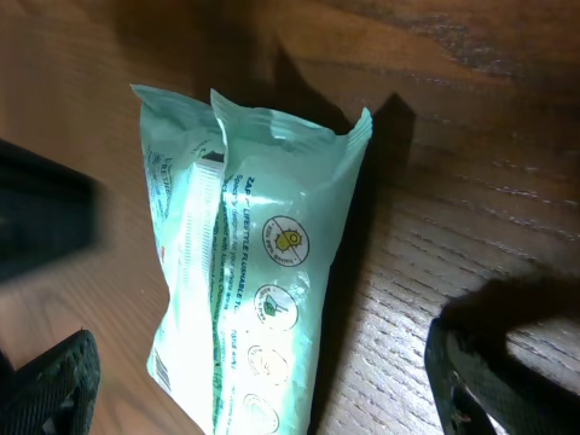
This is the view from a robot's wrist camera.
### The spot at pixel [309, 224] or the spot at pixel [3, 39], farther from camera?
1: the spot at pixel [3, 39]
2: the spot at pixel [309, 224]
1: the spot at pixel [3, 39]

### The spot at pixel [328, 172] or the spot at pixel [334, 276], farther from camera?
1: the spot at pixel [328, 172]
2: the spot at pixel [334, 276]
2: the spot at pixel [334, 276]

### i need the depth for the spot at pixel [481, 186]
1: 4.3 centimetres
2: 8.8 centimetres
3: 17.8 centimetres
2: 8.8 centimetres

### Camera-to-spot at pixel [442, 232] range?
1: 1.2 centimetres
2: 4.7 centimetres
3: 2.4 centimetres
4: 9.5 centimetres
4: 9.5 centimetres

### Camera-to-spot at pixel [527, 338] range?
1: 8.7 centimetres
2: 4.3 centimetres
1: 8.7 centimetres

